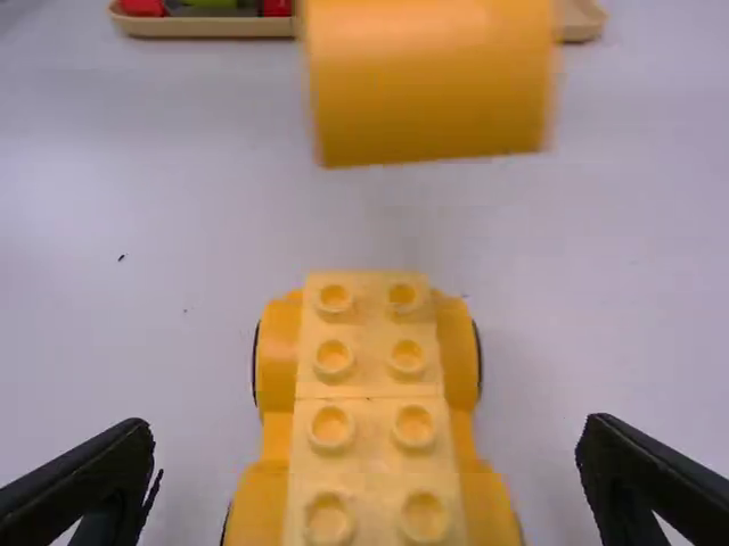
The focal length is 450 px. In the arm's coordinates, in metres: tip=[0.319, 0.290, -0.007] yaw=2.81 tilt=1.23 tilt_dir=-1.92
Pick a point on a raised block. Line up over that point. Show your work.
Raised block: pixel (432, 80)
Spot straight below the gripper: (369, 441)
Gap right in the picture ≈ 0.006 m
Gap up in the picture ≈ 0.019 m
Picture right, in the arm's axes = (cos(yaw), sin(yaw)) = (cos(2.81), sin(2.81)) = (-0.946, 0.326)
Picture up, in the arm's axes = (-sin(yaw), cos(yaw)) = (-0.326, -0.946)
Move = gap right * picture right + gap up * picture up = 0.006 * (-0.946, 0.326) + 0.019 * (-0.326, -0.946) = (-0.012, -0.016) m
Target = tip + move = (0.319, 0.290) + (-0.012, -0.016) = (0.307, 0.274) m
Distance to move = sqrt((-0.012)^2 + (-0.016)^2) = 0.02000 m
Lined up to begin with (within 0.02 m)? 0.02000 >= 0.02, so no
